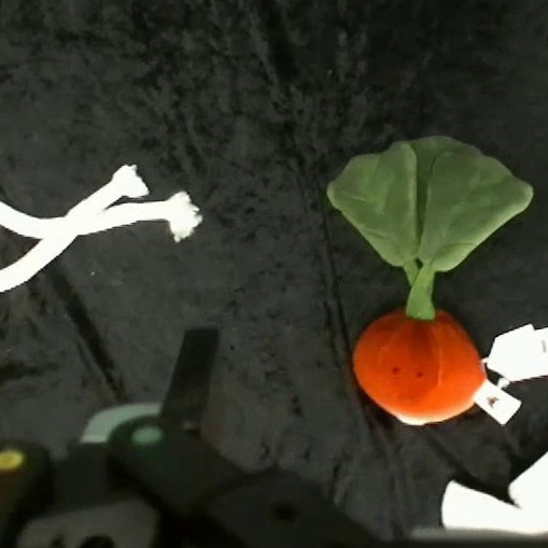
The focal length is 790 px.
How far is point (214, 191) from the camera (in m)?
0.543
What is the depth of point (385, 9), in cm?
52.0
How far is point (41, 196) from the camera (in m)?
0.549
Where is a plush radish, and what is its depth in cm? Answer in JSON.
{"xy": [418, 367], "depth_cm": 49.1}
